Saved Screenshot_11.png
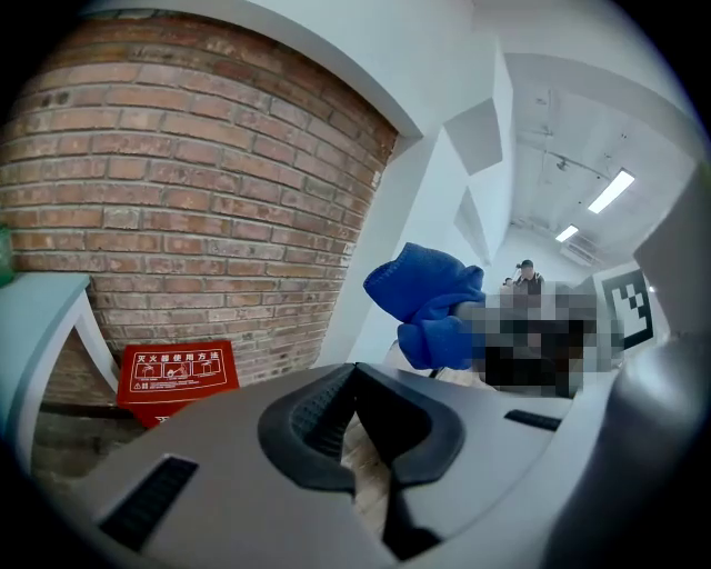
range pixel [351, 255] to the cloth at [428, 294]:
0.624 m
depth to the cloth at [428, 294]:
0.142 m
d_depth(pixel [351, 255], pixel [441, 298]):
0.608 m
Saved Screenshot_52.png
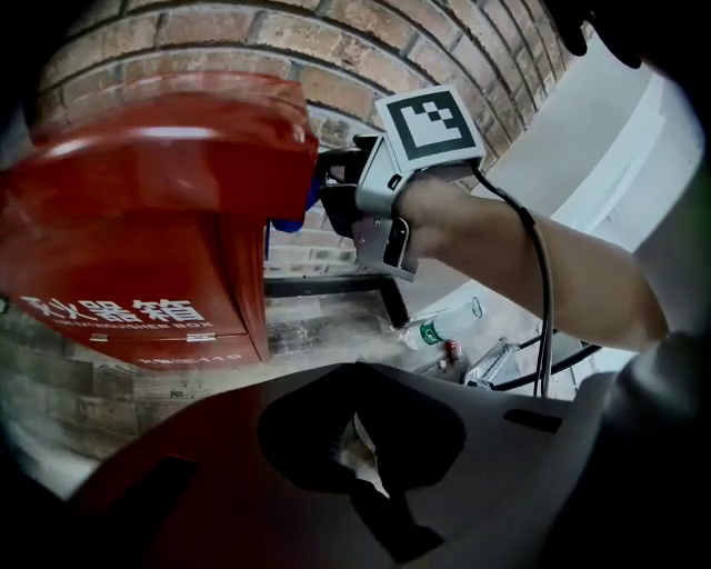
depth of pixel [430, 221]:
0.121 m
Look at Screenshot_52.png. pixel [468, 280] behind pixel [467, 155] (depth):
0.354 m
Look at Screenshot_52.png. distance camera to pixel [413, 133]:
0.090 m
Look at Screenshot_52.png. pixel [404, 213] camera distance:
0.130 m
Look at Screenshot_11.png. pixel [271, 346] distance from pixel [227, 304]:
0.307 m
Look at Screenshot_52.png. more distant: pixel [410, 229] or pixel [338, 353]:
pixel [338, 353]
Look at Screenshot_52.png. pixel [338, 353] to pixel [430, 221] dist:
0.512 m
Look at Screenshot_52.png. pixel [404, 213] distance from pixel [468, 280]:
0.421 m
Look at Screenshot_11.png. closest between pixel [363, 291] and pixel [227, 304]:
pixel [227, 304]
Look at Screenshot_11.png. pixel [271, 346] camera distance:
0.690 m
